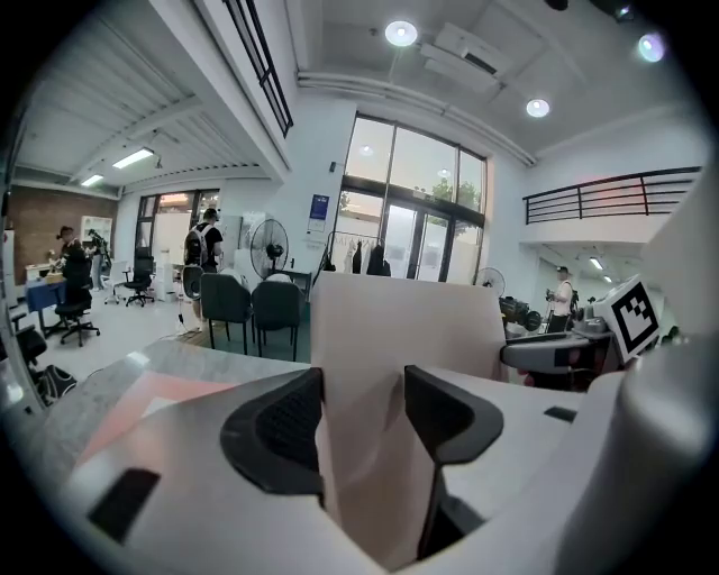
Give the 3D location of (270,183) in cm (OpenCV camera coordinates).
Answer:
(-167.1, -187.3, 262.4)

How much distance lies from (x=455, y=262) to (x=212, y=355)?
4.170m

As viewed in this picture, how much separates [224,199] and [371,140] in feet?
10.502

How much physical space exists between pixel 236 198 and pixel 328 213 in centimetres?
181.9

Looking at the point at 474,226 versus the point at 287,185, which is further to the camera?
the point at 474,226

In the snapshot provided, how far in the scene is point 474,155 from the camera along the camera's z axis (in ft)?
10.773

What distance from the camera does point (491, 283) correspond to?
10.473 feet

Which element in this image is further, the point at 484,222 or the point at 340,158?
the point at 484,222

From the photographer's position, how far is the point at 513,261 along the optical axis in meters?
3.489

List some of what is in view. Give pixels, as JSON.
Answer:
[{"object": "beige flat box", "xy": [403, 319]}, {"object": "pink folder", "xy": [147, 399]}]

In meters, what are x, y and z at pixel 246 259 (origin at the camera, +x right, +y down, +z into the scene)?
(-1.843, -0.412, 2.413)

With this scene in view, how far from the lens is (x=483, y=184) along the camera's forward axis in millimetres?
3401

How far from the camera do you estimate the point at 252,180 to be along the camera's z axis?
2.555m

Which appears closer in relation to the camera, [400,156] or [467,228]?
[400,156]

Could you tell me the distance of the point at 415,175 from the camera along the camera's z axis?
3.206m

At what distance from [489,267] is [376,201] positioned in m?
2.907

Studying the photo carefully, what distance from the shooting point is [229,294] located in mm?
1113

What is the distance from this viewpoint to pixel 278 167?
2.259 meters
